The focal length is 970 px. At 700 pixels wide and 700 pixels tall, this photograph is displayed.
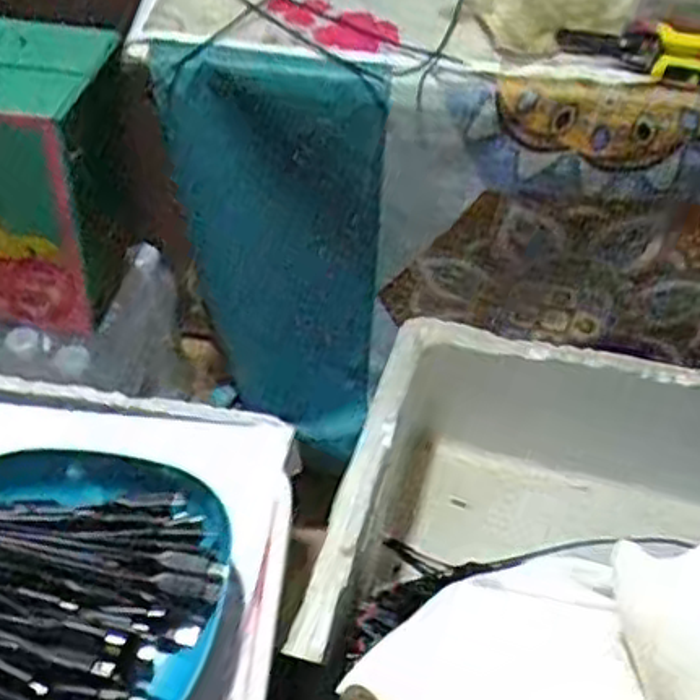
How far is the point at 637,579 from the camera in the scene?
0.333 metres

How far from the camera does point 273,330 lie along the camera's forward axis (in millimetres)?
904

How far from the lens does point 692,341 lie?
88.9 centimetres

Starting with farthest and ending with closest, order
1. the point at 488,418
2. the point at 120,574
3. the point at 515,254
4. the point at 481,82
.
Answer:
the point at 488,418
the point at 515,254
the point at 481,82
the point at 120,574

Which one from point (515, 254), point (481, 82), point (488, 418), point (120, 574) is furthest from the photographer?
point (488, 418)

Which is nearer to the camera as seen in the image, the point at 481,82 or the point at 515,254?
the point at 481,82

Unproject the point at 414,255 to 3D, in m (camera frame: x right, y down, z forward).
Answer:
(0.054, -0.078, 0.837)

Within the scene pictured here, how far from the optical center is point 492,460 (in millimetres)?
945

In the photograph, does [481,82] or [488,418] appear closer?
[481,82]

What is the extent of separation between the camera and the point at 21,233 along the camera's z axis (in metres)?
0.859

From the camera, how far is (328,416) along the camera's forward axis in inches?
37.36

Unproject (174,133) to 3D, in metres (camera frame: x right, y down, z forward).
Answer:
(-0.140, -0.170, 0.777)

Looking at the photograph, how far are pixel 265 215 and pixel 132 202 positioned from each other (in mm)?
240

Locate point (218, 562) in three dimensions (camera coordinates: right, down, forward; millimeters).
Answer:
(-56, 91, 404)

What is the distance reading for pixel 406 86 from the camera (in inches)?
27.88

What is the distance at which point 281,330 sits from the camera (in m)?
0.903

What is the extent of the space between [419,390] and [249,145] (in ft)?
0.942

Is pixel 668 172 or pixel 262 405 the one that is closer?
pixel 668 172

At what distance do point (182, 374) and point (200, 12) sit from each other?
0.522m

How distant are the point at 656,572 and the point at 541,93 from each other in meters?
0.465

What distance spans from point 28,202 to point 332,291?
10.78 inches

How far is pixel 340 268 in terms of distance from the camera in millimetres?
844

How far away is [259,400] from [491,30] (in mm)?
410
